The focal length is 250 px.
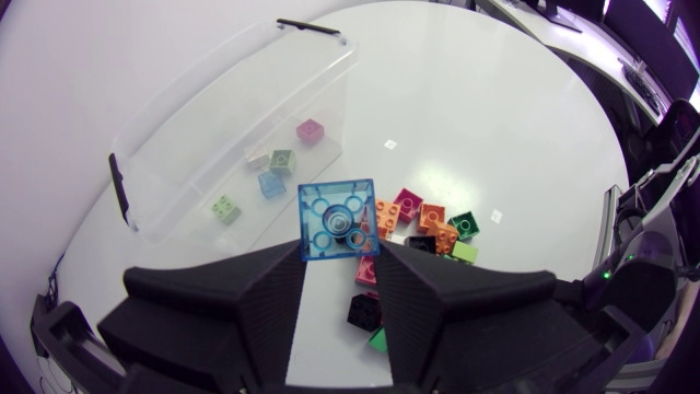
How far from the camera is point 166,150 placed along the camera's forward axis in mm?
280

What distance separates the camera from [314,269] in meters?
0.294

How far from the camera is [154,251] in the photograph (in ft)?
1.055

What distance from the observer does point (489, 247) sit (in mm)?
280

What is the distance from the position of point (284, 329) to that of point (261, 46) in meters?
0.361

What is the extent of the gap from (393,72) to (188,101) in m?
0.383

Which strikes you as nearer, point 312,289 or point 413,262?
point 413,262

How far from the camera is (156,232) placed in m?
0.149

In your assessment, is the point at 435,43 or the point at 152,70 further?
the point at 435,43

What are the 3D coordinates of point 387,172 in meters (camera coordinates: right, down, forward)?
(0.069, -0.009, 0.353)

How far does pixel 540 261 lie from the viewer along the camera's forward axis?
0.255 metres

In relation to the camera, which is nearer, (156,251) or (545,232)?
(545,232)

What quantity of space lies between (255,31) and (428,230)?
35.7cm

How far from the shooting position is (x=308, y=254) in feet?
0.328

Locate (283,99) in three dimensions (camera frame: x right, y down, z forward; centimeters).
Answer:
(-4.6, -6.6, 19.5)

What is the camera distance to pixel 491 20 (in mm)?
613

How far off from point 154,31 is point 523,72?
34.07 inches
